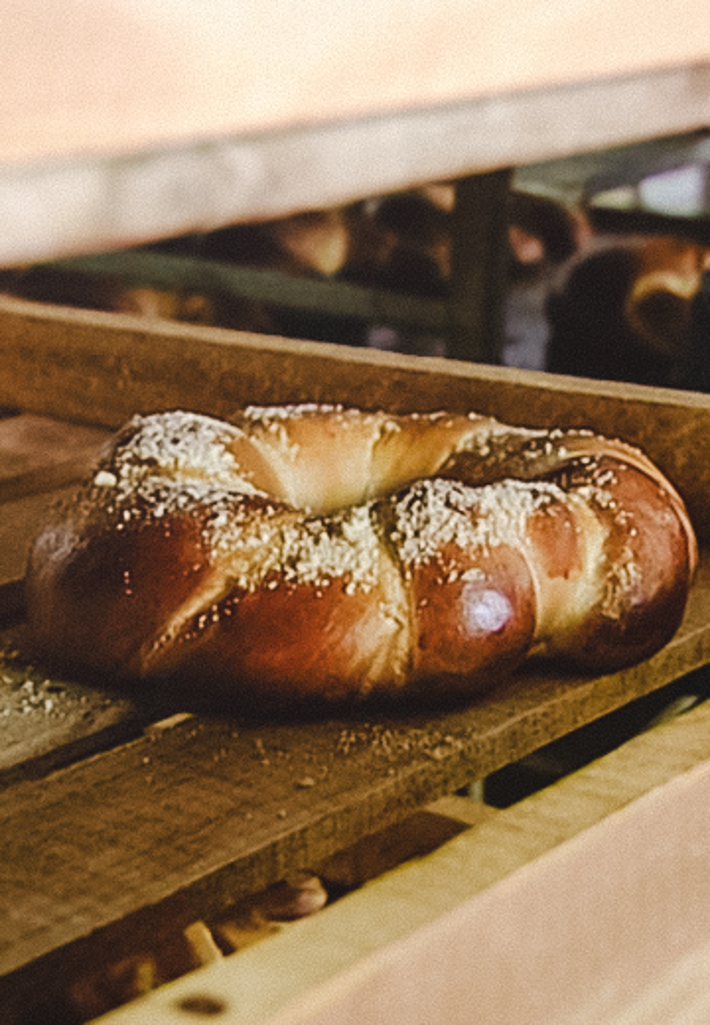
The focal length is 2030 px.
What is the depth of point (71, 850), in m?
0.65
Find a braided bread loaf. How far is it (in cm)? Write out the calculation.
Position in the image: (357, 554)
Opposite edges: (32, 560), (695, 548)
Size in pixels = sqrt((695 - 32)^2 + (560 - 548)^2) = 663 px
True size: about 25.0 cm
Distance = focal length * true size / size in pixels = 2030 * 25.0 / 663 = 76.5 cm
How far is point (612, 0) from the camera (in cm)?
51.1
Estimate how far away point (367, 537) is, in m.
0.76
